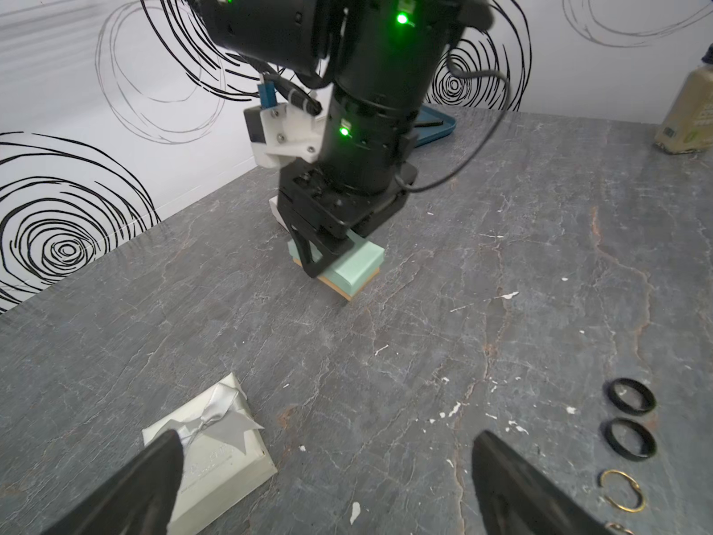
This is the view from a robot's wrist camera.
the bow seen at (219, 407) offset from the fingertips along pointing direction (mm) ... 93
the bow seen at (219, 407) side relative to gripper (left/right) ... left
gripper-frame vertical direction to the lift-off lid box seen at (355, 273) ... down
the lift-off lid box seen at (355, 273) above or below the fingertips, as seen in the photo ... above
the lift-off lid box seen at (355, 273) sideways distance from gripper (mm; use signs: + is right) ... 23
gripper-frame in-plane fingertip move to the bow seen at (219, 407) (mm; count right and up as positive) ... -81, -97
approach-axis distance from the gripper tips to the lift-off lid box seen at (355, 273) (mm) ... 172
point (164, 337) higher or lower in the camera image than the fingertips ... higher
